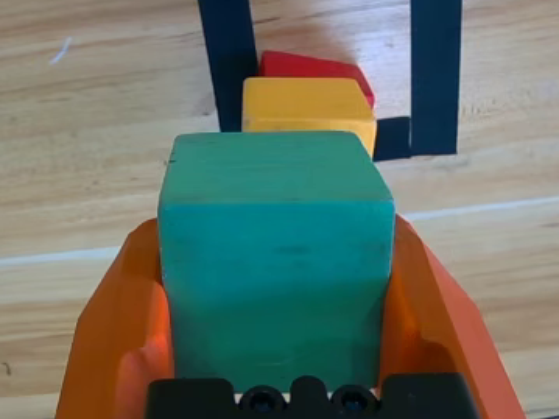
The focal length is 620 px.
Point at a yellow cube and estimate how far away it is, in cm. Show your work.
Position in the image: (277, 103)
Edges: (244, 94), (374, 119)
Apparent size = √((374 - 244)² + (119 - 94)²) = 132 px
Physical size ≈ 4.3 cm
Depth = focal length × physical size / apparent size = 620 × 4.3 / 132 = 20.2 cm
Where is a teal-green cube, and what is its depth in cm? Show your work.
Position in the image: (273, 220)
Edges: (163, 262), (392, 258)
Apparent size = √((392 - 163)² + (262 - 258)²) = 229 px
Physical size ≈ 4.2 cm
Depth = focal length × physical size / apparent size = 620 × 4.2 / 229 = 11.4 cm
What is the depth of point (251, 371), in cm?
12.3
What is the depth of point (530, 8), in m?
0.24
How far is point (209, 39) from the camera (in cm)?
24.7
